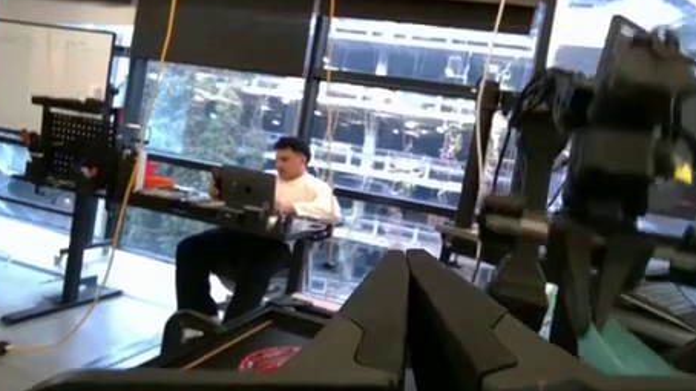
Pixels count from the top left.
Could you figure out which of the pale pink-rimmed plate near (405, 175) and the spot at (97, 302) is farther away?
not in the image
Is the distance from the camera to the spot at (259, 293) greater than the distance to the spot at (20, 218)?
no
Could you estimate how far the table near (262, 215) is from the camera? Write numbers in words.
two hundred fifteen centimetres
